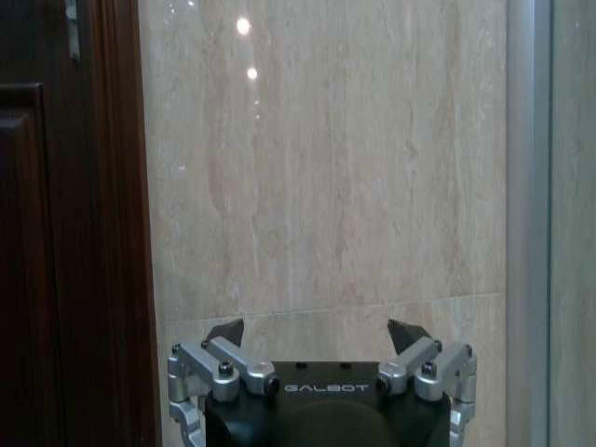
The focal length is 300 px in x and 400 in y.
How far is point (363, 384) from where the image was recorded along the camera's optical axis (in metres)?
0.132

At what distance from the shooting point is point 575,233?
470 millimetres

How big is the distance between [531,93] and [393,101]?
19.0 centimetres

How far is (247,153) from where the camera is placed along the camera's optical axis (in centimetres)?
40.8

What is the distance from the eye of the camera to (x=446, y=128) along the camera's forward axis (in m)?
0.441

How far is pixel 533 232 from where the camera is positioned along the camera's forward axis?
0.422m

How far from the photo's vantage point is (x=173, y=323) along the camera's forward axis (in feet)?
1.332

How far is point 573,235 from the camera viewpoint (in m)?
0.468

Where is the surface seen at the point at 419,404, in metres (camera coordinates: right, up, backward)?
(0.050, -0.056, -0.126)

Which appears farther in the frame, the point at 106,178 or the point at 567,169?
the point at 567,169

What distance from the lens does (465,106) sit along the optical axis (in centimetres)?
44.2

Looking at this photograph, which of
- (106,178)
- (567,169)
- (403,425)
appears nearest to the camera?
(403,425)

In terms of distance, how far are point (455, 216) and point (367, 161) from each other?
15.1 centimetres

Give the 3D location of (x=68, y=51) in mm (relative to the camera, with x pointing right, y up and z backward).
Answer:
(-365, 207, -465)

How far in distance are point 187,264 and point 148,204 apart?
0.249 ft

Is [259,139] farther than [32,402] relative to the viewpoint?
No

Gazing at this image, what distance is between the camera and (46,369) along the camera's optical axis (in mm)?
489

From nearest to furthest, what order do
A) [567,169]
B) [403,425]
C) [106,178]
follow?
1. [403,425]
2. [106,178]
3. [567,169]

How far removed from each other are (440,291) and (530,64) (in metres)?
0.269

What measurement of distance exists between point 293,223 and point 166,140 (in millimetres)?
189

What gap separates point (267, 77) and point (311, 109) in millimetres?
67

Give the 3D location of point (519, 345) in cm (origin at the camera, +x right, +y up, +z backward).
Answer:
(32.3, -13.1, -44.1)

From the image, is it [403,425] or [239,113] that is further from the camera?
[239,113]
